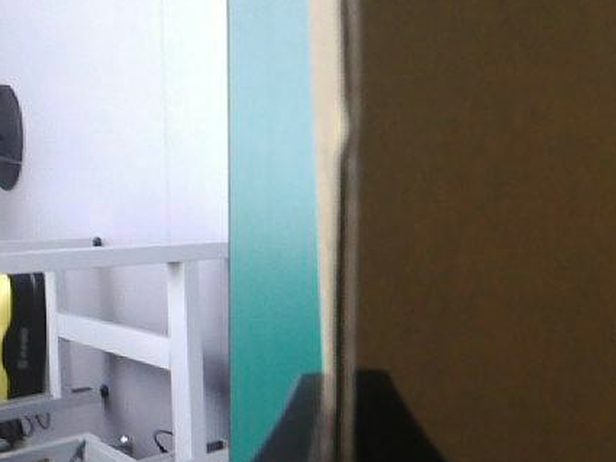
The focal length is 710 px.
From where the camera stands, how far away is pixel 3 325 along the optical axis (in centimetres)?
313.1

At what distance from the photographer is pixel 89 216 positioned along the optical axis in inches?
106.84

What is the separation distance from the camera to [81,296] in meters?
2.867

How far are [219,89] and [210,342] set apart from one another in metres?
0.728

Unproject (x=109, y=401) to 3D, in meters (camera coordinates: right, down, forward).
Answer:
(-0.787, 0.681, 2.895)

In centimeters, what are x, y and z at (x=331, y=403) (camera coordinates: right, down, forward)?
(0.3, 2.5, 10.3)

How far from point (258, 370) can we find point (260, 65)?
7.80 inches

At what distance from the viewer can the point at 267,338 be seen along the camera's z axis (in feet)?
1.530

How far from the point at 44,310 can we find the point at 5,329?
0.202m

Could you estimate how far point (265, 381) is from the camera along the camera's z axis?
0.471 metres

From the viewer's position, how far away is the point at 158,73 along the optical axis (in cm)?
225.6

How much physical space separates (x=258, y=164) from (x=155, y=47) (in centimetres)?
192.3

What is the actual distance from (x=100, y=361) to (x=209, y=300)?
1.036 meters

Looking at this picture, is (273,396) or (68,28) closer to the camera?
(273,396)

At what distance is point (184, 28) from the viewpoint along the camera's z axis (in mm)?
2127

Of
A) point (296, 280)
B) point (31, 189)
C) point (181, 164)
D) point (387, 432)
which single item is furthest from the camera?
point (31, 189)

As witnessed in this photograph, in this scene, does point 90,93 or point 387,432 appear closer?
point 387,432

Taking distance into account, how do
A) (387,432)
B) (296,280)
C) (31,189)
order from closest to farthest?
(387,432) → (296,280) → (31,189)

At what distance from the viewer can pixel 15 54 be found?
314.9cm

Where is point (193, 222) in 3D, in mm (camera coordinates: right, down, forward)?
(-343, -26, 2170)

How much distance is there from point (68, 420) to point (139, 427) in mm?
656

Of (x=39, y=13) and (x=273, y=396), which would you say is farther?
(x=39, y=13)

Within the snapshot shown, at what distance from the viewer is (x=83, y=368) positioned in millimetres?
3044
